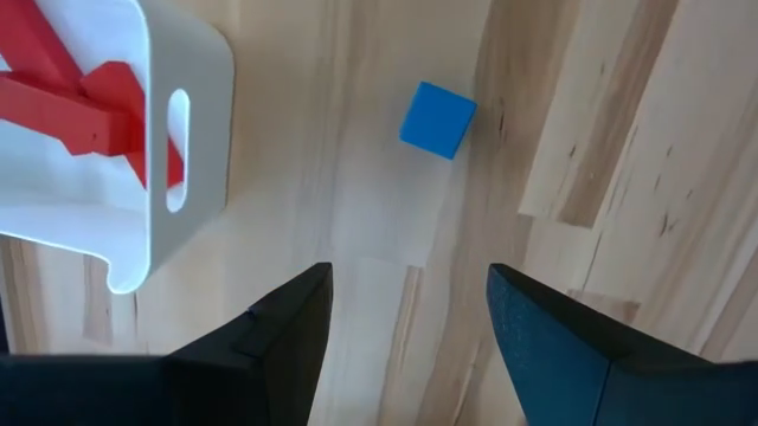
The end effector points straight at the small blue cube after shifting 1.9 cm right and 3.8 cm up.
Reaching the red block at (51,111) means the fingers travel 19.4 cm left, 3.8 cm up and 12.0 cm forward.
Along the gripper's pointing direction, the small blue cube lies ahead of the fingertips by 9.7 cm.
